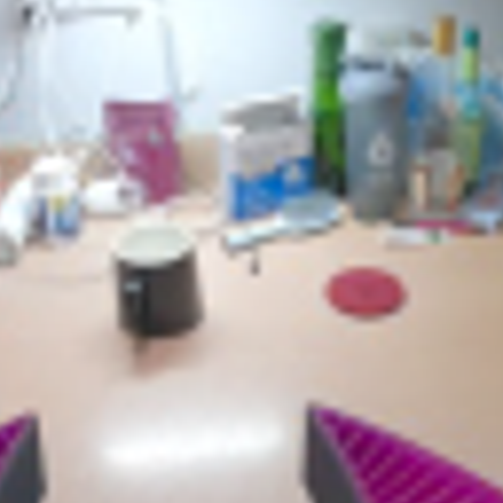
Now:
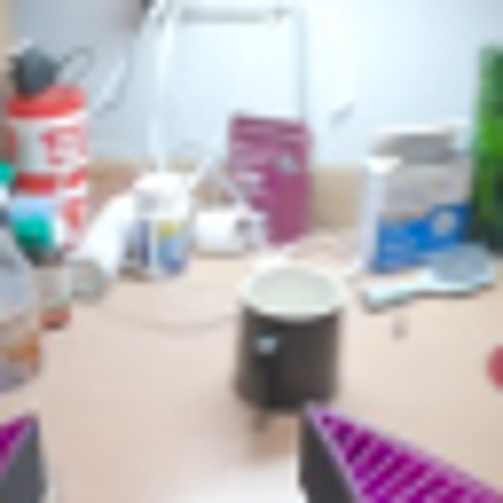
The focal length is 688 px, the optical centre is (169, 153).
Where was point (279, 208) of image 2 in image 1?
[152, 174]
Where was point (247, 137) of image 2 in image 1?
[120, 118]
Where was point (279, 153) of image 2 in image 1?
[147, 128]
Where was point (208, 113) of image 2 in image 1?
[87, 100]
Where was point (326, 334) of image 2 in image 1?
[185, 274]
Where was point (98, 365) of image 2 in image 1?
[14, 317]
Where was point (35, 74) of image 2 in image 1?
out of view
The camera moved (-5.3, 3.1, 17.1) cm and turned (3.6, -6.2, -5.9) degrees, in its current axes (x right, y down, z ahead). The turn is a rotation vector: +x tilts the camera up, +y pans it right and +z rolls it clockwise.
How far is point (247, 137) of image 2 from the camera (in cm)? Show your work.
In image 1: (120, 118)
Lens distortion: small
Corrected for the turn = (120, 118) rotated by (-3.6, 6.2, 5.9) degrees = (196, 160)
Parallax in x = 196 - 247 = -51 px
Pixels from centre = 196 - 169 = 27 px
Depth = (focal length * move right - pixels from centre * move ahead) / parallax = (688 * (-5.3) - 27 * 17.1) / (-51) = (-3646.4 - 461.7) / (-51) = -4108.1 / (-51) = 80.6 cm
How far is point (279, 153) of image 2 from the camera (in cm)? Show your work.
In image 1: (147, 128)
Lens distortion: small
Corrected for the turn = (147, 128) rotated by (-3.6, 6.2, 5.9) degrees = (222, 173)
Parallax in x = 222 - 279 = -57 px
Pixels from centre = 222 - 169 = 53 px
Depth = (focal length * move right - pixels from centre * move ahead) / parallax = (688 * (-5.3) - 53 * 17.1) / (-57) = (-3646.4 - 906.3) / (-57) = -4552.7 / (-57) = 79.9 cm
